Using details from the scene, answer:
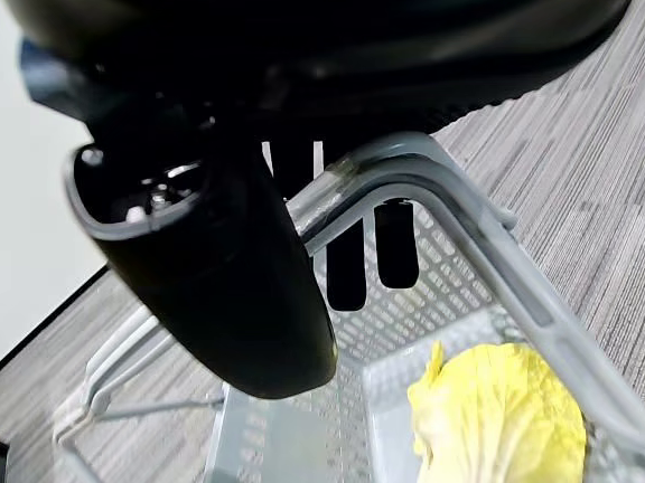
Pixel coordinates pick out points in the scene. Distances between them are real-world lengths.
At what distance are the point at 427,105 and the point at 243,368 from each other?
66mm

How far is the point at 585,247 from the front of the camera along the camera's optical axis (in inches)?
26.88

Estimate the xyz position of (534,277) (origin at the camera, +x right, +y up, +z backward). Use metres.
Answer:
(0.062, -0.011, -0.100)

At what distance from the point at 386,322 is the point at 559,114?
1026 millimetres

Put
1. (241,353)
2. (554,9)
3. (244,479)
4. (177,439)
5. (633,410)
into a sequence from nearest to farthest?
(554,9) < (241,353) < (633,410) < (244,479) < (177,439)

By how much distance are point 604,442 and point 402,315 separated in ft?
0.551

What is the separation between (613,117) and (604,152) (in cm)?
14.7

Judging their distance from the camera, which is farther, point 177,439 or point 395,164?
point 177,439

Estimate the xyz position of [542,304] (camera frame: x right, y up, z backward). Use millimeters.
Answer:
(65, -19, -101)

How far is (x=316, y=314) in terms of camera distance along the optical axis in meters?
0.077

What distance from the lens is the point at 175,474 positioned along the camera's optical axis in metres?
0.850

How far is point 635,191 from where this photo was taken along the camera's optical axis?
0.708 m

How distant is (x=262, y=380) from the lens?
78 millimetres

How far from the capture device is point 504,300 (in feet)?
0.335

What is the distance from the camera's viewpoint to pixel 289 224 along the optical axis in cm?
6.9

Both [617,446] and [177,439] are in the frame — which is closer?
[617,446]

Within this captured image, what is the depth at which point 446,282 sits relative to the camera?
329mm

